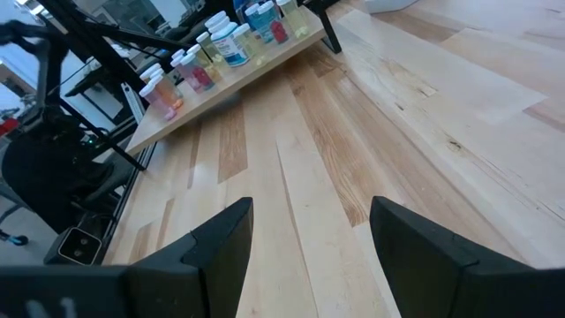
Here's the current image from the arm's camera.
Q1. Tell me how far into the scene the spot at 190,54 sits, measured from the camera. I need it in inches. Round it. Don't use digits.
A1. eighteen inches

Q2. What's the distance from my viewpoint to the spot at 20,259 (inches)? Round it. Don't use digits.
A2. one hundred eight inches

Q3. How far from the camera would you say the spot at 409,47 is (inches)? Round it. Don't use digits.
A3. fourteen inches

Q4. distance camera the spot at 332,13
I need it in inches. Round it. Don't use digits.
A4. twenty-three inches

Q5. As seen in the photo, which lies farther from the camera: the spot at 395,208 or the spot at 225,143?
A5. the spot at 225,143

Q6. Estimate the real-world distance between the spot at 225,143 and the spot at 217,270. I need it in inches. Round it. Don't use digits.
A6. fifteen inches

Q7. distance camera the spot at 217,270
I need it in inches. Round it. Don't use digits.
A7. three inches

